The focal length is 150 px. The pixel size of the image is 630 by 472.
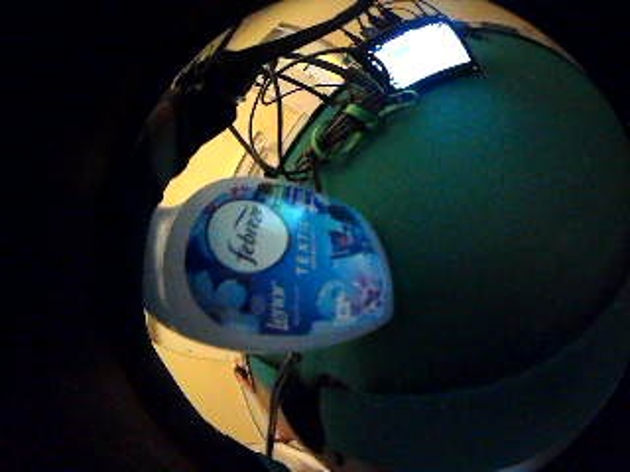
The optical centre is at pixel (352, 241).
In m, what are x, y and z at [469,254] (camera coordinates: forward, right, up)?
(0.074, 0.070, -0.008)

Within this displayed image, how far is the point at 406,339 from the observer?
89 mm

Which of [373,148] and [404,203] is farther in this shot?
[373,148]

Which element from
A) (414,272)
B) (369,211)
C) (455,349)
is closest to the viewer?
(455,349)

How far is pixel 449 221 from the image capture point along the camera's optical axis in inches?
3.46

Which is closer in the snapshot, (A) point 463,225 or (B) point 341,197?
(A) point 463,225

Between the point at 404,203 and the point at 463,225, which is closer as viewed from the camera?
the point at 463,225

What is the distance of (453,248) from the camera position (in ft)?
0.27

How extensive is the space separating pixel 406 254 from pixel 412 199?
1.80 inches

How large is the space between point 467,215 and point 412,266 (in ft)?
0.17

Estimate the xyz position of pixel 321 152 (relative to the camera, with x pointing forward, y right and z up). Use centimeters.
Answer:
(17.6, -4.0, 11.7)

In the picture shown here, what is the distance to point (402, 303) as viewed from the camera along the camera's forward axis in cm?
10.0

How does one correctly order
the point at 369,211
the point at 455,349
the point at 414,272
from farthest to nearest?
the point at 369,211 → the point at 414,272 → the point at 455,349

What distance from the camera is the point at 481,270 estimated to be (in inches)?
2.60

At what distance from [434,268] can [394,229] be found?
4.6 cm

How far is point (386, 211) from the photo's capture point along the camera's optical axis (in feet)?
0.43

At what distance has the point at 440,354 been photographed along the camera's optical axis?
0.225 feet

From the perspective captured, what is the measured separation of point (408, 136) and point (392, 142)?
21 mm

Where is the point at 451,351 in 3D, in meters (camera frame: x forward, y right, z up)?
(0.064, 0.060, -0.066)

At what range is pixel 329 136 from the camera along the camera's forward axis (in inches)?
6.46

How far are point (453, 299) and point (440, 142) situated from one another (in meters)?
0.13

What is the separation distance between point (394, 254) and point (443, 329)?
65mm

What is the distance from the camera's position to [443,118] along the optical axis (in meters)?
0.10
